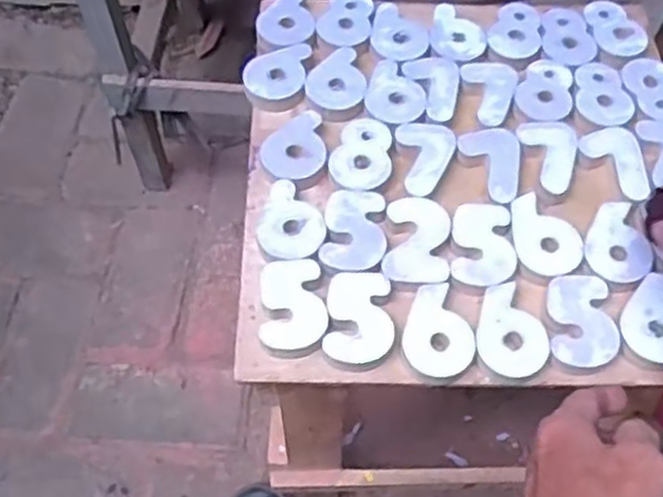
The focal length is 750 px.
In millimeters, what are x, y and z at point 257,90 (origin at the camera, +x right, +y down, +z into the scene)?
(-56, -119, 564)

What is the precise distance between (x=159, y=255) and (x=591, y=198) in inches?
22.56

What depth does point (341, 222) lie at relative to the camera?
0.51 metres

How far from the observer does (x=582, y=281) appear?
19.13 inches

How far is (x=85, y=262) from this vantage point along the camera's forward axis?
94.0cm

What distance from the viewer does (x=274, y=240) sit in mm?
499

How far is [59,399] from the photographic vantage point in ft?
2.79

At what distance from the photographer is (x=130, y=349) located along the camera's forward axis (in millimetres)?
870

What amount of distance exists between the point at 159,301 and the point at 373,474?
0.37 metres

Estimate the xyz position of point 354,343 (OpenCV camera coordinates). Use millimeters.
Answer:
(14, 59, 462)

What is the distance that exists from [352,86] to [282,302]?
191mm

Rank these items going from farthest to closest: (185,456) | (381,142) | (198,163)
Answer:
(198,163) > (185,456) > (381,142)

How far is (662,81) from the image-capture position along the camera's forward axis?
0.58 meters

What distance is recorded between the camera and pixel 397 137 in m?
0.54

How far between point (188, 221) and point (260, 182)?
438 millimetres

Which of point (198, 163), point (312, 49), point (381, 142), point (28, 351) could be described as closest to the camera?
point (381, 142)

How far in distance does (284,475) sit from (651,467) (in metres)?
0.37

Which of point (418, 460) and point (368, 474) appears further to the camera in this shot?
point (418, 460)

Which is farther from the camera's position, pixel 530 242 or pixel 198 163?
pixel 198 163

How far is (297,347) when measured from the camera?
0.46 meters

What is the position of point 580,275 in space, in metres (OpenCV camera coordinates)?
(0.164, 0.018, 0.488)

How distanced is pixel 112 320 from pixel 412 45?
0.51 meters

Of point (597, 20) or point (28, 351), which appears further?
point (28, 351)
